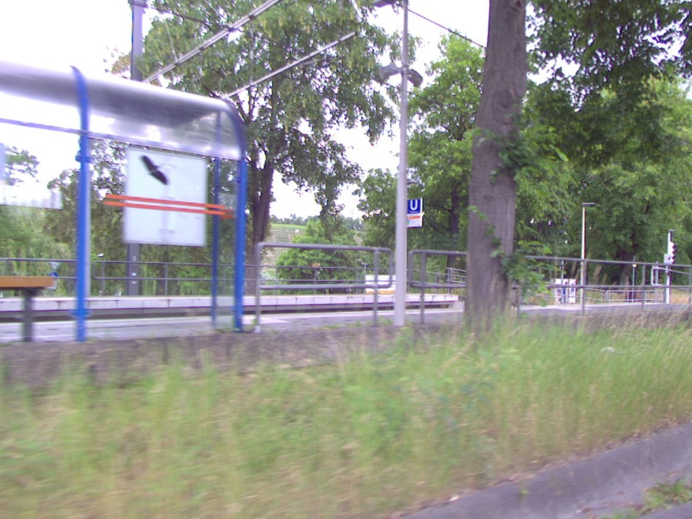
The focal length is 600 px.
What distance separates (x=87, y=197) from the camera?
523 cm

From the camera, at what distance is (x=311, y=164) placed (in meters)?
21.1

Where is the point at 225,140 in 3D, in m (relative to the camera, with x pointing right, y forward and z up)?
(-1.19, 6.05, 1.14)

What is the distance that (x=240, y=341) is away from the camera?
18.8ft

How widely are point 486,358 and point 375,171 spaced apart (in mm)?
21202

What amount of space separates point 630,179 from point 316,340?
103 ft

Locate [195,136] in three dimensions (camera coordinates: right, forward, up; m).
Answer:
(-1.44, 5.83, 1.13)

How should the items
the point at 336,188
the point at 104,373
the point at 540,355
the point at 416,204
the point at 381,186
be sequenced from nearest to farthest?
the point at 540,355, the point at 104,373, the point at 416,204, the point at 336,188, the point at 381,186

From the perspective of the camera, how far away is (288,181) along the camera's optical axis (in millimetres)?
25674

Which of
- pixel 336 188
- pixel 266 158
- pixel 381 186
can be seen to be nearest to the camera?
pixel 266 158

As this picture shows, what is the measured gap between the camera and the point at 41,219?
5088 mm

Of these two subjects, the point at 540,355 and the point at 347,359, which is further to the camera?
the point at 347,359

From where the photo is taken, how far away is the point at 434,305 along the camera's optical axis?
1054 cm

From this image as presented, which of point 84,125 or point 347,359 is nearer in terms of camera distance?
point 84,125

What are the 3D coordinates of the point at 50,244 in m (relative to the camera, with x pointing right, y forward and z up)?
(-2.47, 5.12, 0.12)

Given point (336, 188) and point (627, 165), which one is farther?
point (627, 165)

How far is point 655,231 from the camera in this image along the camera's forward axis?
34362 millimetres

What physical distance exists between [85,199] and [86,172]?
23 cm

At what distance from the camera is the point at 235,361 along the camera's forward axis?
18.3 ft

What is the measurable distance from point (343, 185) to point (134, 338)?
66.8ft

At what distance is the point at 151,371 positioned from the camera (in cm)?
513

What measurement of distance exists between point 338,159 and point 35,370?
1946 cm

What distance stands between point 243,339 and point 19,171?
232cm
